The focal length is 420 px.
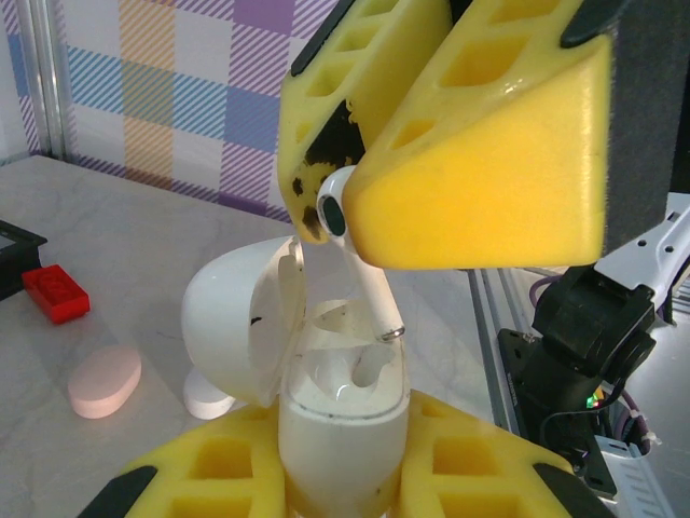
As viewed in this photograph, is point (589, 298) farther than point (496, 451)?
Yes

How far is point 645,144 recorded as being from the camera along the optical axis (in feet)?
0.208

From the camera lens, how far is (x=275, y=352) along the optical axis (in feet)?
0.230

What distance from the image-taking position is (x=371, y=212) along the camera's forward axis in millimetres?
60

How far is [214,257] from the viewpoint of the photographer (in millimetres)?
533

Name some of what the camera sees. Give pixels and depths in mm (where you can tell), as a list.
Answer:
- open white charging case (343, 421): 56 mm
- earbud (359, 275)

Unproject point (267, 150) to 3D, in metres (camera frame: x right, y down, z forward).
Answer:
(-0.116, -0.179, 0.690)

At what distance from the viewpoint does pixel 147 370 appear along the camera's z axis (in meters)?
0.362

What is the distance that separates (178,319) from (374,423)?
40.4 centimetres

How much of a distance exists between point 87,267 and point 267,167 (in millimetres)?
330

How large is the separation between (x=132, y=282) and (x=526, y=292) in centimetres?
53.0

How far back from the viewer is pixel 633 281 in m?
0.330

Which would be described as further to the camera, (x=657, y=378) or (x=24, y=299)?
(x=657, y=378)

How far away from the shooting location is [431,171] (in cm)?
5.7

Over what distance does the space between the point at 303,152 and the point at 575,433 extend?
427mm

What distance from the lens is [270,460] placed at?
0.206 feet

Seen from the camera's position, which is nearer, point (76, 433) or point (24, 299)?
point (76, 433)

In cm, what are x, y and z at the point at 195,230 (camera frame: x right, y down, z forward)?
(-19.6, -4.1, 57.8)
